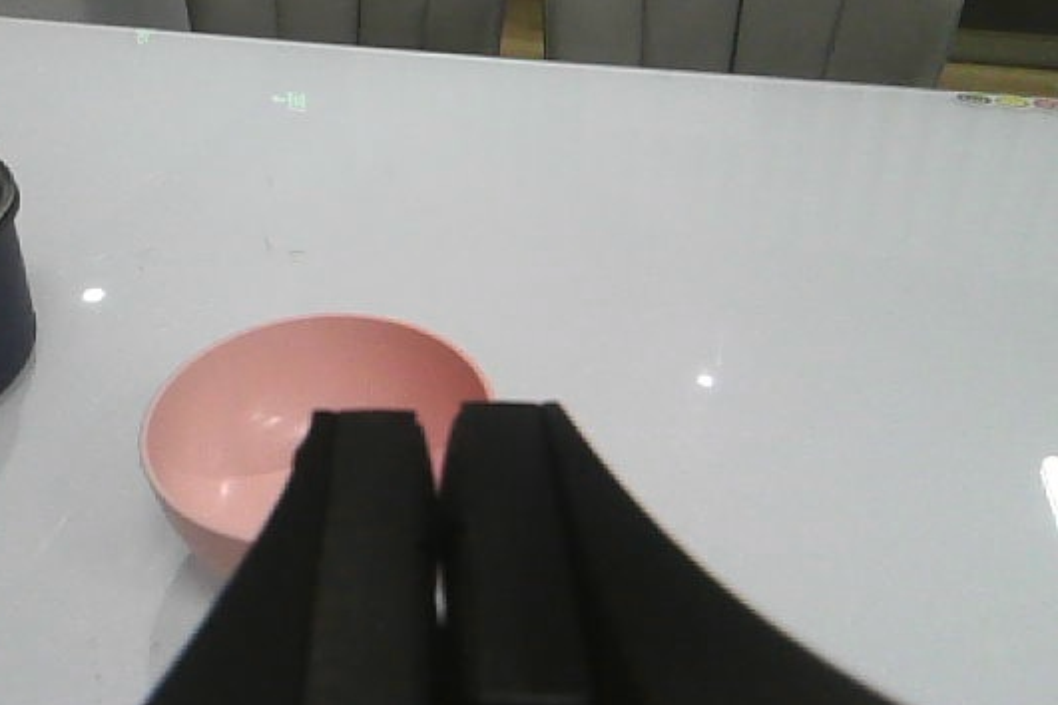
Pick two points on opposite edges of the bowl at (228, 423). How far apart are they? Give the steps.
Real size ≈ 13.0 cm
Edge pixels: (154, 487), (455, 348)
Size in pixels = √((455 - 154)² + (487 - 348)²) = 332 px
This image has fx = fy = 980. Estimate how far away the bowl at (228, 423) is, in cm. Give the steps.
Distance from the camera = focal length · real size / size in pixels = 980 · 13.0 / 332 = 38.4 cm
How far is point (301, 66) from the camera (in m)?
0.90
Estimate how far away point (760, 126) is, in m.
0.76
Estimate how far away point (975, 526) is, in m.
0.40
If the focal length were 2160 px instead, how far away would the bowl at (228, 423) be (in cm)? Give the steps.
Distance from the camera = focal length · real size / size in pixels = 2160 · 13.0 / 332 = 84.6 cm
